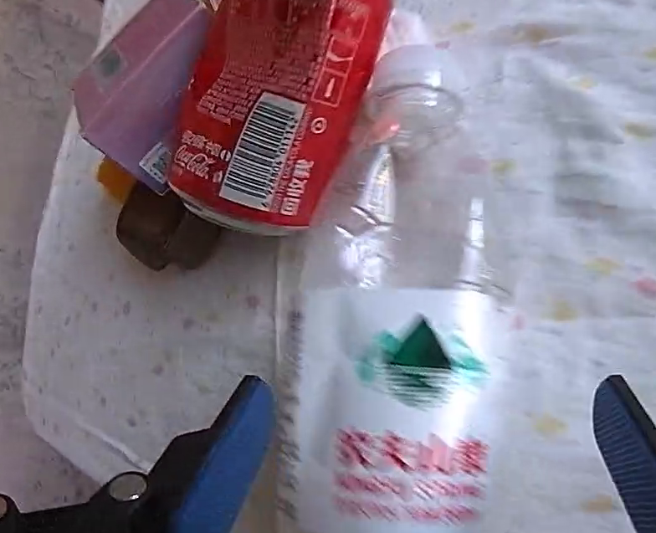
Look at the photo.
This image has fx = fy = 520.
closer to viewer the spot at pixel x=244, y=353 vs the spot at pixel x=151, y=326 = The spot at pixel x=244, y=353.
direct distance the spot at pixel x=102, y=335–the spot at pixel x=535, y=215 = 28 cm.
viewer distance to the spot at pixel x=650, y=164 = 14 cm.
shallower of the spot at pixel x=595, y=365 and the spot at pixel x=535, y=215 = The spot at pixel x=595, y=365.
